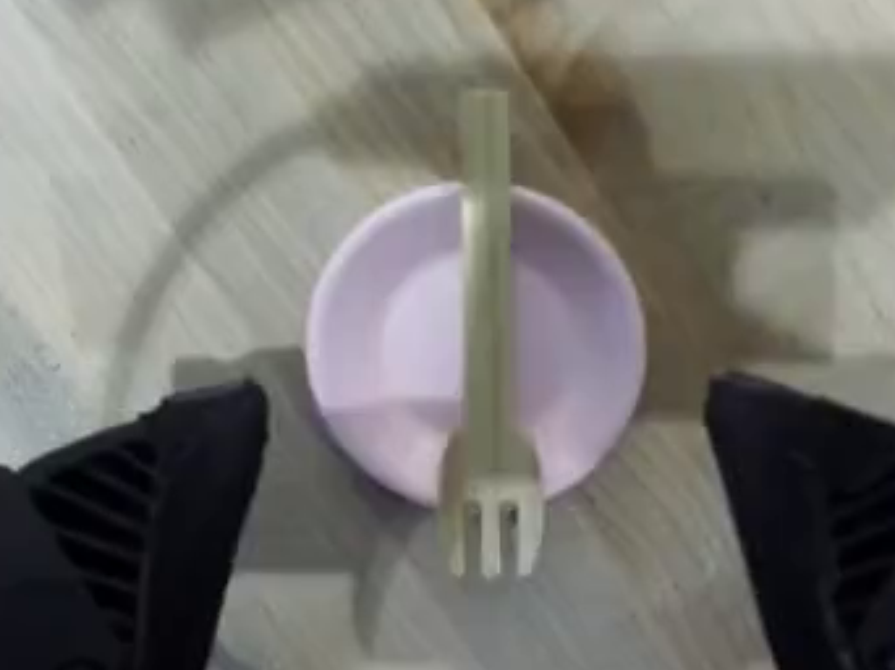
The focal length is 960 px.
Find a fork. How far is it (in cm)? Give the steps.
Pixel: (488, 469)
Edges: (491, 90), (491, 577)
Apparent size = 577 - 90 = 487 px
True size ~ 11.4 cm
Distance = focal length * true size / apparent size = 960 * 11.4 / 487 = 22.5 cm
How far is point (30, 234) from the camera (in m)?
0.24
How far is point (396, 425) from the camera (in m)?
0.23
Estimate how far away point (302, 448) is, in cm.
24.3
